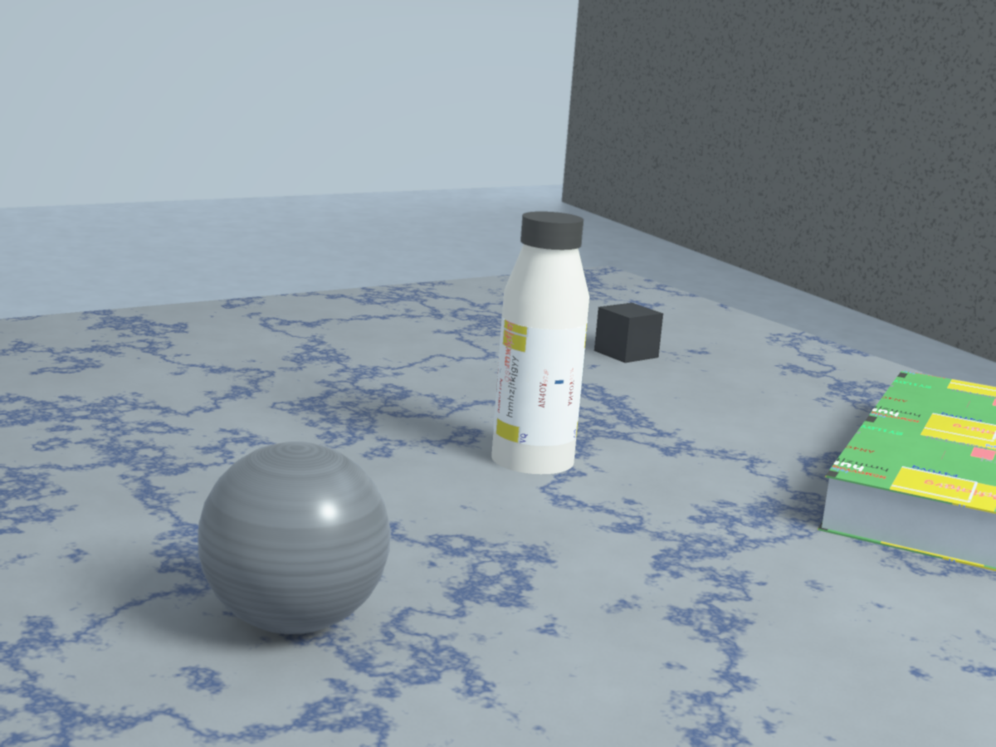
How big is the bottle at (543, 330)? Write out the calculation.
Physical size ~ 12.9 cm
Edges: (531, 473), (553, 212)
Size in the image = sqrt((553 - 531)**2 + (473 - 212)**2) = 262 px
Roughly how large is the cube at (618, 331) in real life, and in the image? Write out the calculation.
Physical size ~ 4.2 cm
Edges: (596, 329), (660, 336)
Size in the image = sqrt((660 - 596)**2 + (336 - 329)**2) = 64 px
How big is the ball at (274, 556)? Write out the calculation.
Physical size ~ 6.8 cm
Edges: (226, 605), (362, 469)
Size in the image = sqrt((362 - 226)**2 + (605 - 469)**2) = 192 px
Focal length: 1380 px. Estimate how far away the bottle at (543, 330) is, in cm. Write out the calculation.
Distance = focal length * physical size / size in the image = 1380 * 12.9 / 262 = 67.9 cm
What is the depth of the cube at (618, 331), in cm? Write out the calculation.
Distance = focal length * physical size / size in the image = 1380 * 4.2 / 64 = 90.6 cm
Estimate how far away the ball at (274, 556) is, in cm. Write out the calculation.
Distance = focal length * physical size / size in the image = 1380 * 6.8 / 192 = 48.9 cm
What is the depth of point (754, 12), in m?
4.456
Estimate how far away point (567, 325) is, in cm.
66.5
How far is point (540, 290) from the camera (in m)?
0.660
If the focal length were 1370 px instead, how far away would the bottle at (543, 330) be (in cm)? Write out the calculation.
Distance = focal length * physical size / size in the image = 1370 * 12.9 / 262 = 67.5 cm
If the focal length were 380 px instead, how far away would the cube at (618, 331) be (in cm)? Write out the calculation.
Distance = focal length * physical size / size in the image = 380 * 4.2 / 64 = 24.9 cm
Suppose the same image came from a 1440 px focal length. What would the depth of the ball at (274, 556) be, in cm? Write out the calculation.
Distance = focal length * physical size / size in the image = 1440 * 6.8 / 192 = 51.0 cm
